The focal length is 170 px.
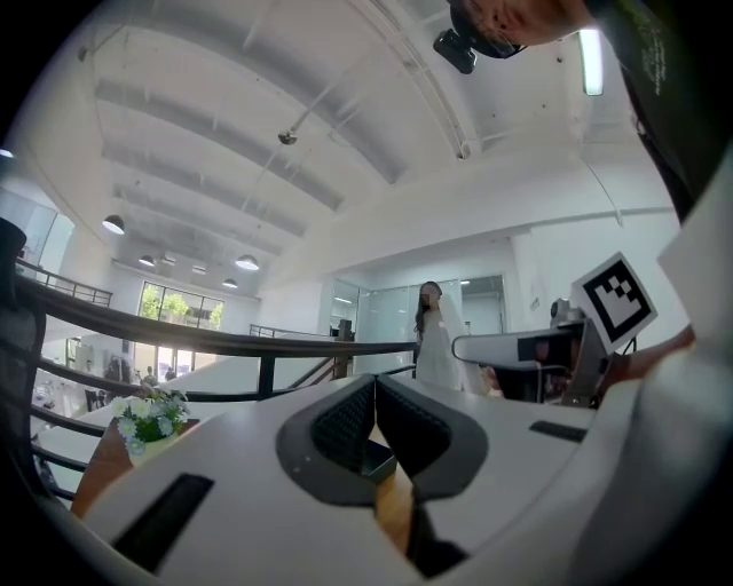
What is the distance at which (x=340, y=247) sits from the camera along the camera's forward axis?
319.1 centimetres

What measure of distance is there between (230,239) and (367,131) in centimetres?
459.2

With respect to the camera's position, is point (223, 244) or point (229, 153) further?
point (223, 244)

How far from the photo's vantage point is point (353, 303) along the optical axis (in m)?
4.952

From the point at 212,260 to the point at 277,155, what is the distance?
474.5cm

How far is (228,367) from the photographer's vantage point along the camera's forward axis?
1.421 metres

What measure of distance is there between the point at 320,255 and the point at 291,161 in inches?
75.27

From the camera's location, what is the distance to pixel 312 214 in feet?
12.788

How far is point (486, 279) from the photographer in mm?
3325

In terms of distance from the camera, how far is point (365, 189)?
3.123 metres

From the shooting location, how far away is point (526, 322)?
2.298 metres

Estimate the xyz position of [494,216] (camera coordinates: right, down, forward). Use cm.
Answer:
(137.3, -82.7, 157.1)

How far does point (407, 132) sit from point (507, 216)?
1.771 meters

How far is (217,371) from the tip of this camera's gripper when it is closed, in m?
2.110

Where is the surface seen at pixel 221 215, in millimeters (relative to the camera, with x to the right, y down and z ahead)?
(-3784, -1970, 3452)

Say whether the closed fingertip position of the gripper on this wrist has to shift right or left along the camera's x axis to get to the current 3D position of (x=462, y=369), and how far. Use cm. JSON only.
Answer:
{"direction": "right", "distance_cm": 8.5}

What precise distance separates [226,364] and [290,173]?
323.2cm

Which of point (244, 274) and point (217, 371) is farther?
point (244, 274)

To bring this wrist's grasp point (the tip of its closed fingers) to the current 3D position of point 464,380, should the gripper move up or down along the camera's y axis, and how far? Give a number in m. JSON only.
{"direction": "down", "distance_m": 0.035}

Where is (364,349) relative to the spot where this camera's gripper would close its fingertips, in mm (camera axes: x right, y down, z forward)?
(-32, 297, 912)

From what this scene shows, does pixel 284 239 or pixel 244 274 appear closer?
pixel 284 239

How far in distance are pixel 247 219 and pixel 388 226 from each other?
12.096ft

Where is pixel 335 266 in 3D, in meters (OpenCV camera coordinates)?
(-0.626, -0.483, 3.153)

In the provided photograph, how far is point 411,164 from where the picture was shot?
2.409m

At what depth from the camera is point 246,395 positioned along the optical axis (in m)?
0.517

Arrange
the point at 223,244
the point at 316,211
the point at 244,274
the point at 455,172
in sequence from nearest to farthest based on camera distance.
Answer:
the point at 455,172, the point at 316,211, the point at 223,244, the point at 244,274

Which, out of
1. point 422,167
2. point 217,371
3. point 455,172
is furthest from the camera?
point 422,167
